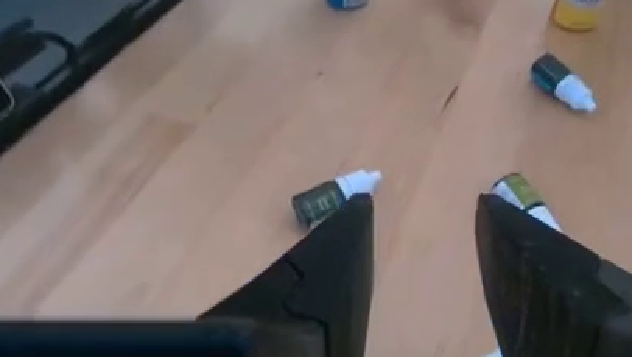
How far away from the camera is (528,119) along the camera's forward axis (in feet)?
0.969

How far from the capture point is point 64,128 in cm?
32.2

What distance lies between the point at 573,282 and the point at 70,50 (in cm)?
36.7

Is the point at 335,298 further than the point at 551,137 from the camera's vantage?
No

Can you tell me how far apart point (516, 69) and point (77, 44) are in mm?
303

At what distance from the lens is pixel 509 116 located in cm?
29.9

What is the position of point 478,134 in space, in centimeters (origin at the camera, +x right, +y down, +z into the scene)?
(9.8, -2.6, 29.1)

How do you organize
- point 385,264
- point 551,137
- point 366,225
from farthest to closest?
point 551,137 → point 385,264 → point 366,225

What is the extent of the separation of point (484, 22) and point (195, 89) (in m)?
0.214

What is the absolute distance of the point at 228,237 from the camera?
0.866 feet

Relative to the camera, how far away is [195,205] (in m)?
0.278

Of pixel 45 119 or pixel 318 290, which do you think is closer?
pixel 318 290

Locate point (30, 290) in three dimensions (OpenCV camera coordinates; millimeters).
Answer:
(-131, 51, 256)

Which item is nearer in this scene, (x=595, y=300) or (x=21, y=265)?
(x=595, y=300)

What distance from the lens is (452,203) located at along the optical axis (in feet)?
0.864

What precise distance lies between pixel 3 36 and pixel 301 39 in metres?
0.178

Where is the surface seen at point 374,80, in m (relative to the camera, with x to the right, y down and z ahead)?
(0.039, -0.065, 0.328)

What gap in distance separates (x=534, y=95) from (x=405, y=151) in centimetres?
9.8

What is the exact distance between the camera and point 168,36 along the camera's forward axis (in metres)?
0.372

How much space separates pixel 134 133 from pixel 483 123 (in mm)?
210

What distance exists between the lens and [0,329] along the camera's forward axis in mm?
39

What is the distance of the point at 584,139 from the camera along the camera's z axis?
28.2 cm

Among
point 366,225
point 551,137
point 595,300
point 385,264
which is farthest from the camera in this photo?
point 551,137
